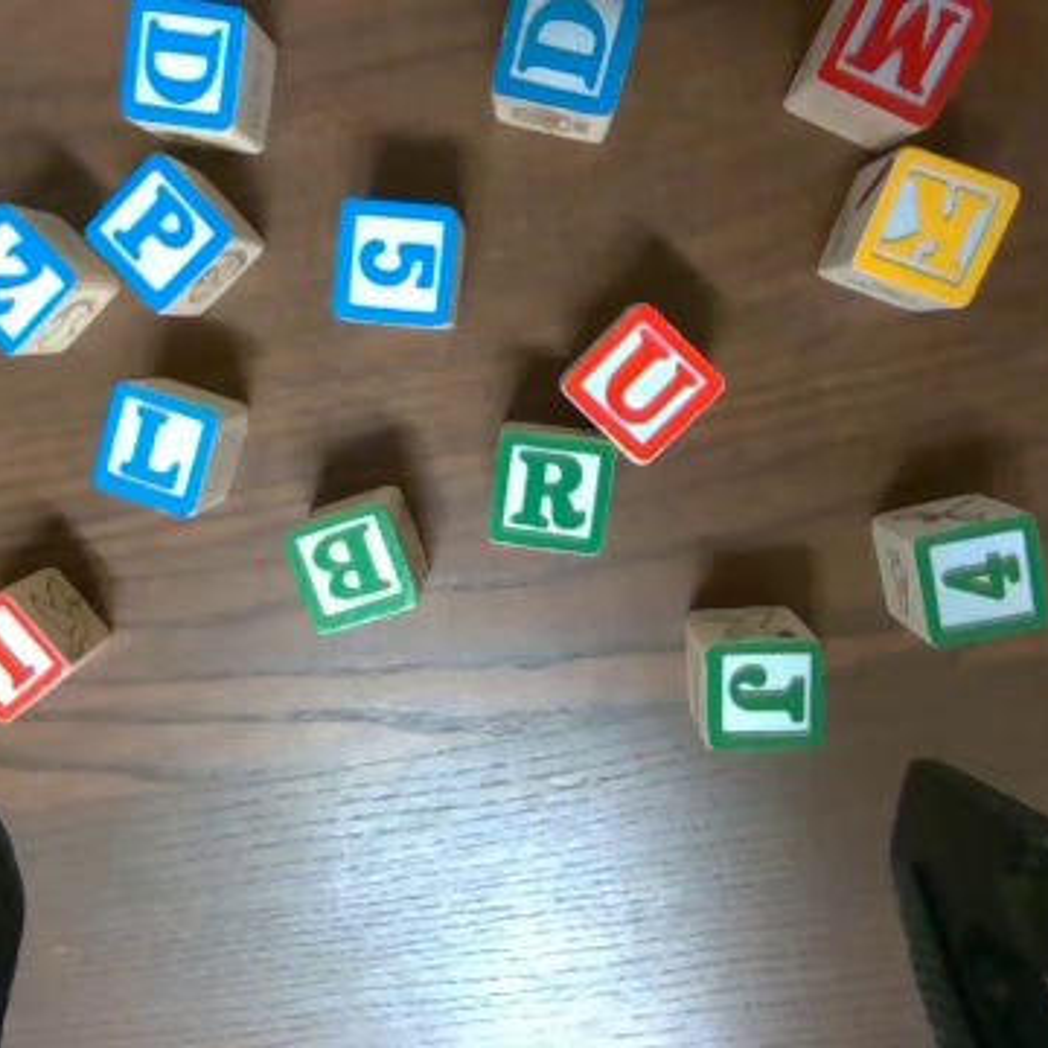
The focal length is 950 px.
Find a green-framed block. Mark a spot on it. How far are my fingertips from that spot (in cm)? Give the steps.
Where the fingertips would meet: at (421, 865), depth ≈ 9.5 cm
Green-framed block: at (554, 493), depth ≈ 24.5 cm
Ahead = object depth - fingertip depth = 24.5 - 9.5 = 15.0 cm
Right of the fingertips ≈ 3.4 cm
Down from the fingertips ≈ -4.1 cm
Distance = sqrt(ahead^2 + right^2 + down^2) = sqrt(15.0^2 + 3.4^2 + (-4.1)^2) = 15.9 cm
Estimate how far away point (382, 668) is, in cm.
29.2
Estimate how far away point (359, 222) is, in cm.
23.8
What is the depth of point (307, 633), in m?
0.292
